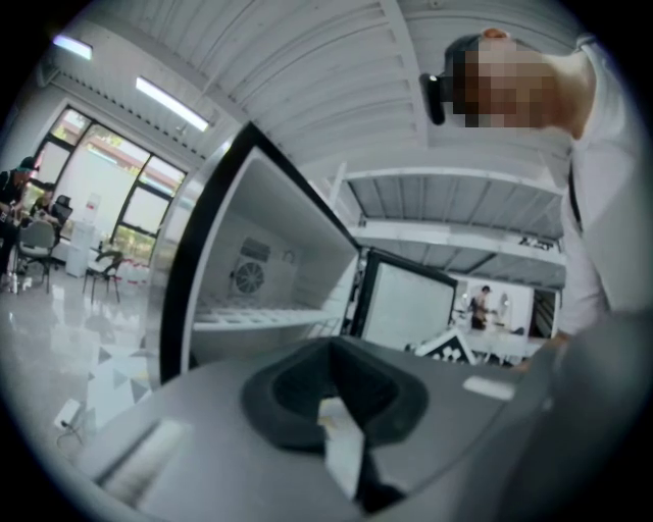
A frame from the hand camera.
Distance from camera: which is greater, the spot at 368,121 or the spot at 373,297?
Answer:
spot at 368,121
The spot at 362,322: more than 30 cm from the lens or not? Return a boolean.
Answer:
true
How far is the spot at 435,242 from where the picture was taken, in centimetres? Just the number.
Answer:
61.1
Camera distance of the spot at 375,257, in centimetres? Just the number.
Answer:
42.7
